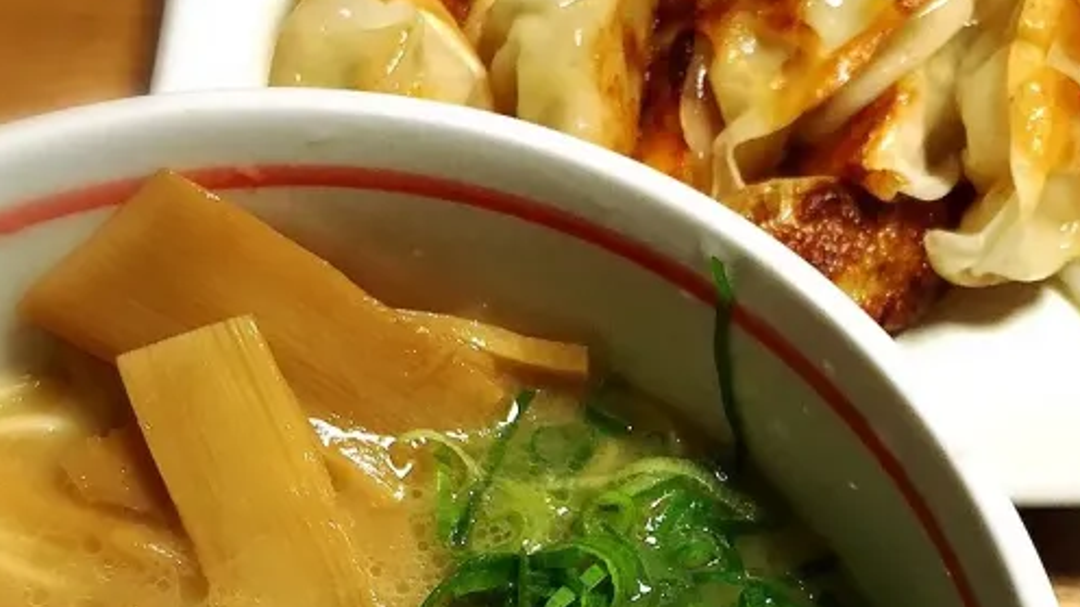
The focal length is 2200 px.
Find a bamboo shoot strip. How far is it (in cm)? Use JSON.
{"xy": [266, 283], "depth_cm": 24.9}
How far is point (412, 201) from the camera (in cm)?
25.0
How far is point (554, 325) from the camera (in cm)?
26.4
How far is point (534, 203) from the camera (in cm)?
24.8
